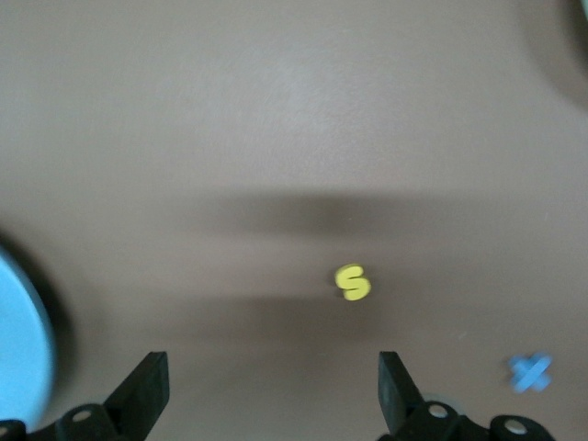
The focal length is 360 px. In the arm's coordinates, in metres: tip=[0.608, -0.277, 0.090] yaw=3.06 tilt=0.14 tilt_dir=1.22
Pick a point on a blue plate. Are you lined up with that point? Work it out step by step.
Blue plate: at (28, 346)
Where the gripper would land: (287, 280)
Offset right in the image ≈ -0.193 m
Offset up in the image ≈ -0.045 m
Image right, in the arm's axes = (cos(yaw), sin(yaw)) = (cos(3.06), sin(3.06)) = (-0.997, 0.082)
Image up, in the arm's axes = (-sin(yaw), cos(yaw)) = (-0.082, -0.997)
Move = offset right × image right + offset up × image up = -0.193 × (-0.997, 0.082) + (-0.045) × (-0.082, -0.997) = (0.196, 0.029) m
Goal = tip + move = (0.608, -0.277) + (0.196, 0.029) = (0.804, -0.248) m
Length of the move = √(0.196² + 0.029²) = 0.198 m
Lined up (within 0.02 m)? 0.198 ≥ 0.02, so no
